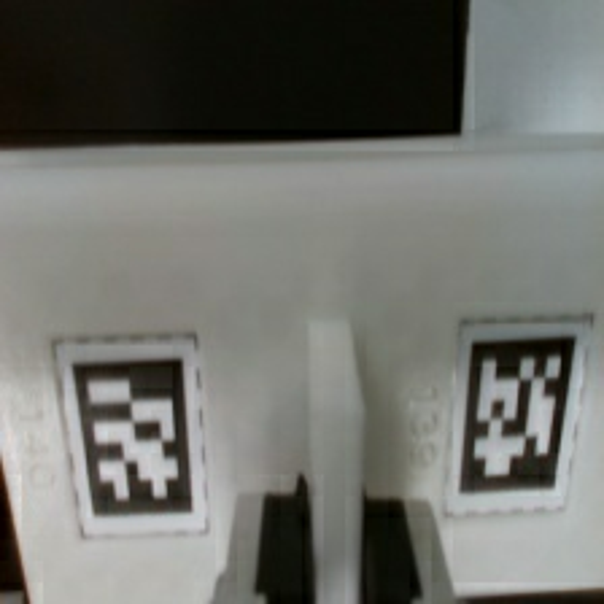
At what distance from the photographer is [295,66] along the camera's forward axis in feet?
0.362

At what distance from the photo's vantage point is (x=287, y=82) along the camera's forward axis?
4.37 inches

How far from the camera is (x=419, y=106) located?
113 millimetres

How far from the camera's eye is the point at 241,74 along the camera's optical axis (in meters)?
0.110

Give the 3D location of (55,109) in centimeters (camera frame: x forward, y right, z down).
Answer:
(11.1, -6.5, -2.7)

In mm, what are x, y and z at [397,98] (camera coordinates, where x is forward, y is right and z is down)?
(113, 24, -30)

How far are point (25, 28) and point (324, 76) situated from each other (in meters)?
0.076

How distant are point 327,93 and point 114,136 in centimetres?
5.6

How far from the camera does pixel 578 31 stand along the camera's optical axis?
112mm

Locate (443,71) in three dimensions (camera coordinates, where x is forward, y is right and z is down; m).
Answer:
(0.112, 0.036, -0.033)

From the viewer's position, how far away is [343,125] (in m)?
0.113

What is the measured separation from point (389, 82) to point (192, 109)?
0.052 m

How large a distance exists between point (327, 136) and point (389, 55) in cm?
2.0

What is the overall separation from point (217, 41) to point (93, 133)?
36 millimetres

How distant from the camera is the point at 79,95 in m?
0.110

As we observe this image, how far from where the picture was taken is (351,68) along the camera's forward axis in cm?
11.1

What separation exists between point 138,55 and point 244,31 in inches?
1.06

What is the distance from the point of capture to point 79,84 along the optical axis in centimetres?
11.0
